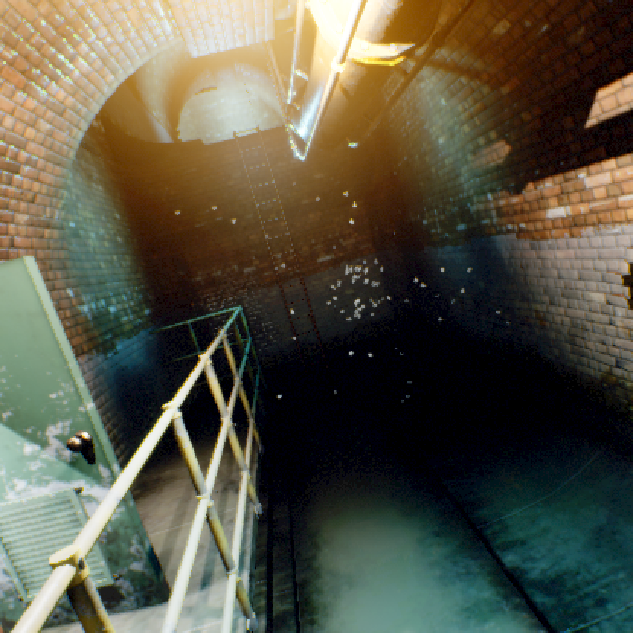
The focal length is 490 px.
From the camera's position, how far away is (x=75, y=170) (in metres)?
6.64

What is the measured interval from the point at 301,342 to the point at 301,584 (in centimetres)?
597

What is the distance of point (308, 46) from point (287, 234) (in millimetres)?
4388

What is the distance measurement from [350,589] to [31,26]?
4609mm

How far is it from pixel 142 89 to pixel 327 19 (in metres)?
13.2

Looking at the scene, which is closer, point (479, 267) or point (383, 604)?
point (383, 604)

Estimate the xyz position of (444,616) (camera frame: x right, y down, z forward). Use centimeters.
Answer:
(94, 220, 333)

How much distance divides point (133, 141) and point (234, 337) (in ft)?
12.7

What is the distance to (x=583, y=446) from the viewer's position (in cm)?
422

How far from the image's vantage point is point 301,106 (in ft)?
15.6

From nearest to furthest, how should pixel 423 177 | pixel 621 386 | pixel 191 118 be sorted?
pixel 621 386
pixel 423 177
pixel 191 118

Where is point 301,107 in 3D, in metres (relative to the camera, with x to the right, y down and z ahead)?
(-0.12, -1.90, 4.70)

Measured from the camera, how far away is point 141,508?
433 centimetres

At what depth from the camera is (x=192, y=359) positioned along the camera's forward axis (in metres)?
9.33

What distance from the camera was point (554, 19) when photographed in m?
3.22

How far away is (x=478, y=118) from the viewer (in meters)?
4.79

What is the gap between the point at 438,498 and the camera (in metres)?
4.85

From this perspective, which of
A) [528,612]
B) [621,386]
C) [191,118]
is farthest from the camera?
[191,118]

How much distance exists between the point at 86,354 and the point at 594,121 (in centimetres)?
487

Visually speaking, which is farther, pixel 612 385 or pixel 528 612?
pixel 612 385

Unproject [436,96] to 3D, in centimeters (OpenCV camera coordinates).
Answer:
(151, -267, 619)

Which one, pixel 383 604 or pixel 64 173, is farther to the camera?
pixel 64 173

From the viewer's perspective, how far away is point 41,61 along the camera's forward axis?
143 inches
